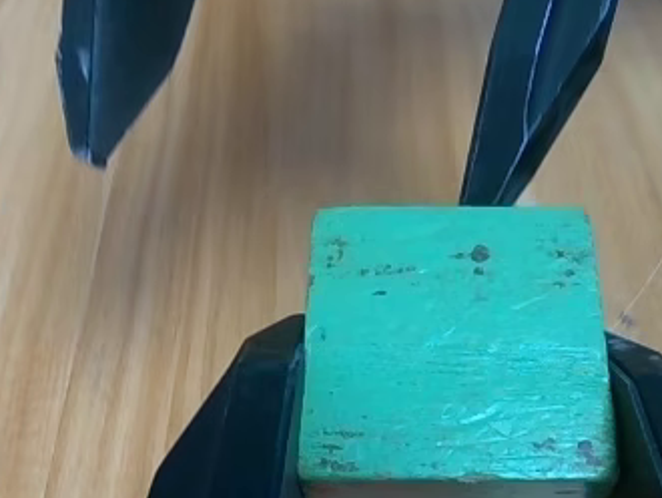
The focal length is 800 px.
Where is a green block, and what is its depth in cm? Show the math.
Position in the image: (460, 420)
Edge pixels: (305, 374), (606, 374)
Size in pixels = 606 - 305 = 301 px
Actual size ≈ 4.1 cm
Distance = focal length * actual size / size in pixels = 800 * 4.1 / 301 = 10.9 cm
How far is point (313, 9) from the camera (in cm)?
35.9
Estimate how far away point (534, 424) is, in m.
0.105
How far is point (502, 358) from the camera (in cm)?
11.0
